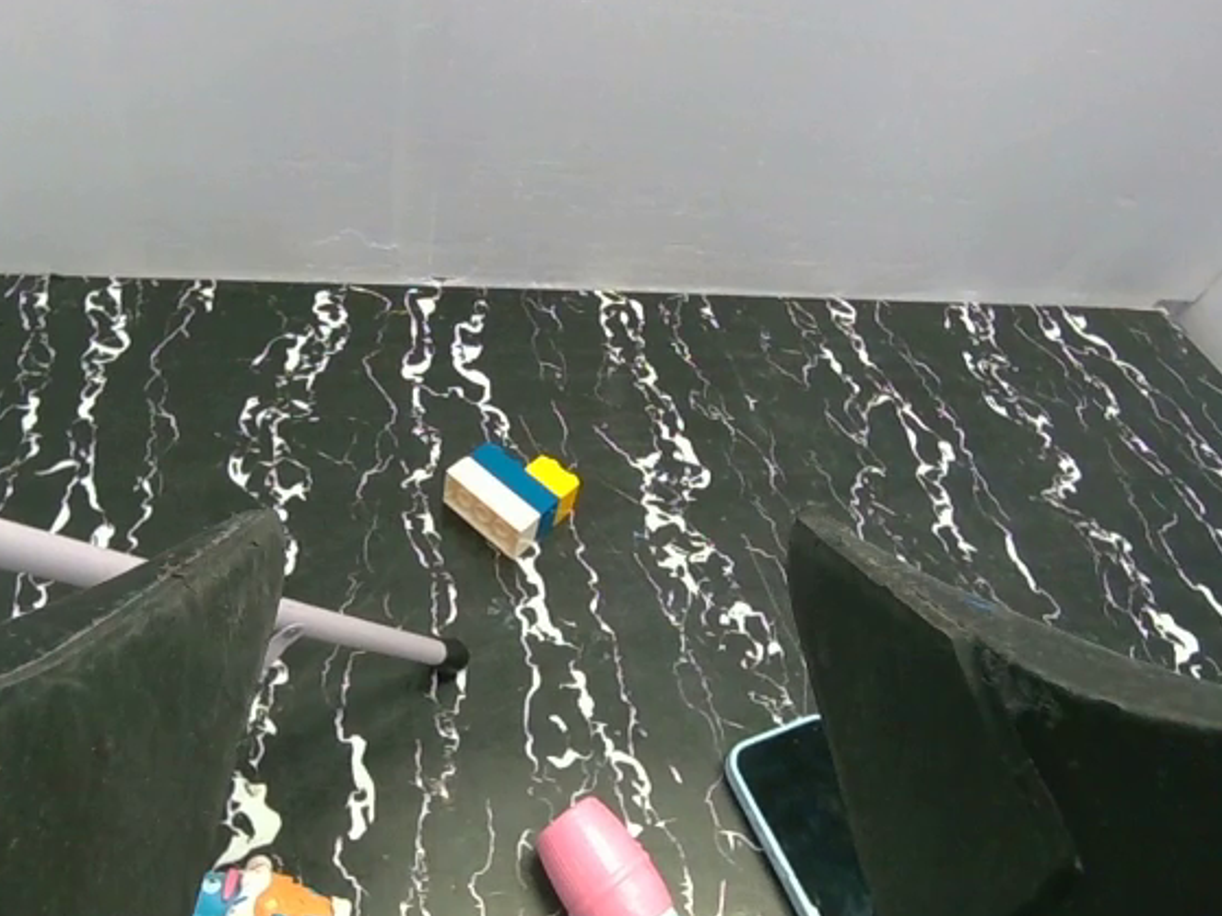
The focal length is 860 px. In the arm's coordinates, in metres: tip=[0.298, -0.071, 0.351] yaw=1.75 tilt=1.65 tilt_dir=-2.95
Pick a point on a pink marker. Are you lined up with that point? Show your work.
Pink marker: pixel (608, 882)
Spot straight below the gripper: below the image
Offset right in the image ≈ 0.081 m
Offset up in the image ≈ 0.033 m
Image right, in the arm's axes = (cos(yaw), sin(yaw)) = (cos(1.75), sin(1.75)) = (-0.178, 0.984)
Image up, in the arm's axes = (-sin(yaw), cos(yaw)) = (-0.984, -0.178)
Move = offset right × image right + offset up × image up = 0.081 × (-0.178, 0.984) + 0.033 × (-0.984, -0.178) = (-0.047, 0.074) m
Goal = tip + move = (0.298, -0.071) + (-0.047, 0.074) = (0.251, 0.003) m
Length of the move = √((-0.047)² + 0.074²) = 0.088 m
Lined up (within 0.02 m)? 0.088 ≥ 0.02, so no
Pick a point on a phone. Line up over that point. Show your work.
Phone: pixel (783, 779)
Spot straight below the gripper: below the image
Offset right in the image ≈ 0.187 m
Offset up in the image ≈ 0.098 m
Image right, in the arm's axes = (cos(yaw), sin(yaw)) = (cos(1.75), sin(1.75)) = (-0.178, 0.984)
Image up, in the arm's axes = (-sin(yaw), cos(yaw)) = (-0.984, -0.178)
Move = offset right × image right + offset up × image up = 0.187 × (-0.178, 0.984) + 0.098 × (-0.984, -0.178) = (-0.130, 0.167) m
Goal = tip + move = (0.298, -0.071) + (-0.130, 0.167) = (0.168, 0.096) m
Length of the move = √((-0.130)² + 0.167²) = 0.212 m
Already lined up (within 0.02 m)? 0.212 ≥ 0.02, so no
